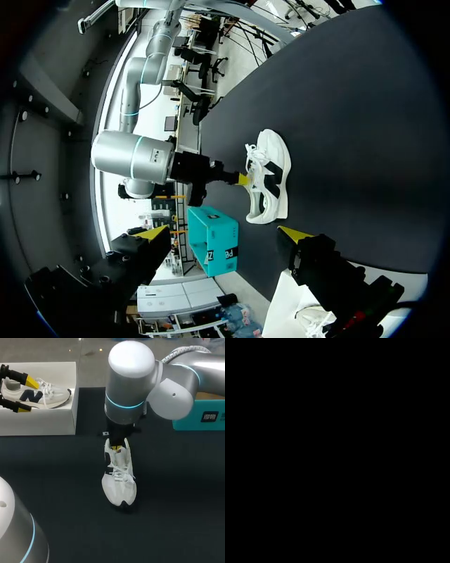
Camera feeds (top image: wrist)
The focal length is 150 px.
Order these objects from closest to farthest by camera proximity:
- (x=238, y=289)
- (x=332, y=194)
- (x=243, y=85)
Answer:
(x=332, y=194) < (x=243, y=85) < (x=238, y=289)

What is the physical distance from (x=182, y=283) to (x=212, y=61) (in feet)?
18.934

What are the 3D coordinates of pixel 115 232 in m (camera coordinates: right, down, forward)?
(-2.585, 1.421, 2.659)

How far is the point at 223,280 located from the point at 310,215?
3.065 meters

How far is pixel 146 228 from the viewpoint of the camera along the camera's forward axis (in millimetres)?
2984

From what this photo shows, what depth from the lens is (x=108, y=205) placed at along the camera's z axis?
8.590ft

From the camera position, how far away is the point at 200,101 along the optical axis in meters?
2.371

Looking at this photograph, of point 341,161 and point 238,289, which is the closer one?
point 341,161

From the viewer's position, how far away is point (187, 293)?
2346 millimetres

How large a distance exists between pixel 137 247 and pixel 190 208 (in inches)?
34.57

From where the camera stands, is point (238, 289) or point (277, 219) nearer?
point (277, 219)

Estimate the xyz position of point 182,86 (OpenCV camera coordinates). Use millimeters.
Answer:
(-718, -1510, 2214)

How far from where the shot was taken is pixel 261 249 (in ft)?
1.667

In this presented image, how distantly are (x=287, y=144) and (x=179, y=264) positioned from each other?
3.727 meters

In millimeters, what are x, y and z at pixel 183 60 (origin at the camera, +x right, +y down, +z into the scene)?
(-1156, -3220, 3246)

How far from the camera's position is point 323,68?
26.1 cm

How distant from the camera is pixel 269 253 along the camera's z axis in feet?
1.532

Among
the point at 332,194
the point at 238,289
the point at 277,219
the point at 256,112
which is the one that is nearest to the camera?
the point at 332,194

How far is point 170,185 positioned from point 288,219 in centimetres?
271.5

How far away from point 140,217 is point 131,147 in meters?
3.390

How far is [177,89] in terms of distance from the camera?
309.4cm

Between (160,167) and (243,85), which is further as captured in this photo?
(243,85)

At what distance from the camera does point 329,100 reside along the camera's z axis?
0.270 metres
